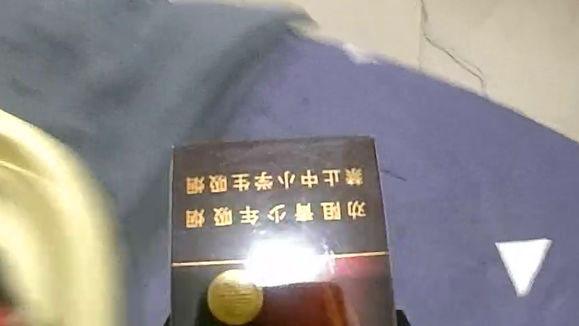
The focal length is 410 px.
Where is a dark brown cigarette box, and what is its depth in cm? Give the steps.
Position in the image: (283, 325)
Opposite edges: (171, 314), (393, 303)
Apparent span = √((393 - 171)² + (314 - 303)²) = 222 px
True span ≈ 5.5 cm
Distance = focal length × true span / apparent span = 410 × 5.5 / 222 = 10.2 cm
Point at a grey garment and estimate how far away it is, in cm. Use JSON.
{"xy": [123, 72], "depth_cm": 21.1}
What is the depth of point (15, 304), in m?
0.169
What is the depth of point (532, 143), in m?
0.260
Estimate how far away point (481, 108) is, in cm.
26.2
